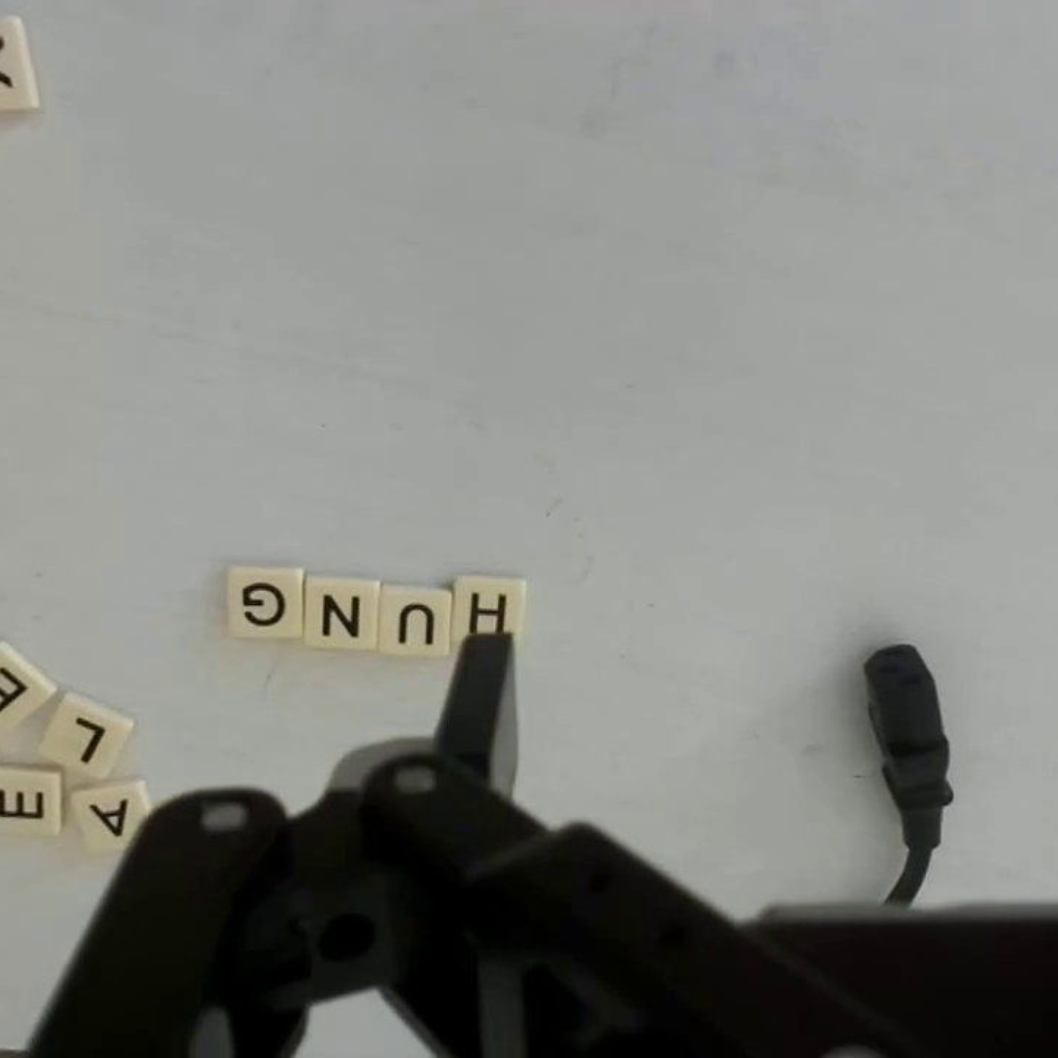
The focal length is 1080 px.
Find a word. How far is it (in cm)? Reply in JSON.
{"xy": [331, 612], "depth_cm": 27.9}
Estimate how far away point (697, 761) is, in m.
0.31
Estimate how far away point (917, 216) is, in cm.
26.9
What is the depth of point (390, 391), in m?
0.27
